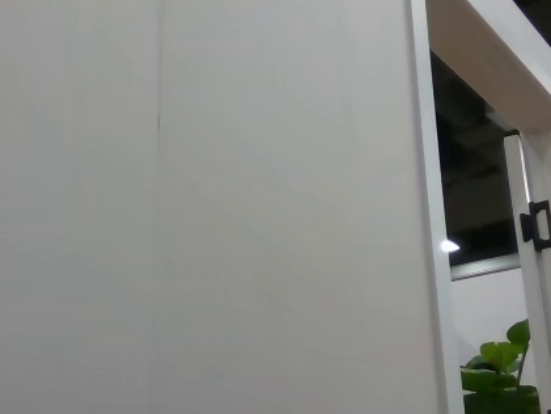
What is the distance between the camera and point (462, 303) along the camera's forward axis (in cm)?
393.2

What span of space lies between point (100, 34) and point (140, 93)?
6.3cm

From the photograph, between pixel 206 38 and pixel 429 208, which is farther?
pixel 429 208

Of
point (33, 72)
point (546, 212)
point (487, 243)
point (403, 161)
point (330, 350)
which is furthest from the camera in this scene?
point (487, 243)

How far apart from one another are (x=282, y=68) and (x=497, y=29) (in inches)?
31.06

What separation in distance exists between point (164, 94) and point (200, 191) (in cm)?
9.9

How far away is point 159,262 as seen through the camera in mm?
707

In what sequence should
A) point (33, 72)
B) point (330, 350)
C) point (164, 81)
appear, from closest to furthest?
point (33, 72) → point (164, 81) → point (330, 350)

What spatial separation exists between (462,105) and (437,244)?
4.573 m

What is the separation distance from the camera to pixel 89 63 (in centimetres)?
68.5

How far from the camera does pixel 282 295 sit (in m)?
0.854

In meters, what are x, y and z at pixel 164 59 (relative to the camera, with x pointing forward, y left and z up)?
(0.767, 0.107, 0.141)

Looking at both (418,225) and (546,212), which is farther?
(546,212)

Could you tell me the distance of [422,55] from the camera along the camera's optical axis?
123.3cm

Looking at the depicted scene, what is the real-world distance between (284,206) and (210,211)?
13.3cm

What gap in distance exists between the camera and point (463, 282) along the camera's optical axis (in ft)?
13.085

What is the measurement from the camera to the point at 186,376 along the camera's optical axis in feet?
2.321

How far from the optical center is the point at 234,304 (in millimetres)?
785

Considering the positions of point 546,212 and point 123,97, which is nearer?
point 123,97

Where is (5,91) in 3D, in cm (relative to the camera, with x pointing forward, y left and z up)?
(60.7, 20.5, 8.8)

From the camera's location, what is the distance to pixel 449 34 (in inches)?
60.87

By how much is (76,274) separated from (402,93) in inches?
27.86

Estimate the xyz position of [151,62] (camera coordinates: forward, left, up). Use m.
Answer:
(0.752, 0.117, 0.136)
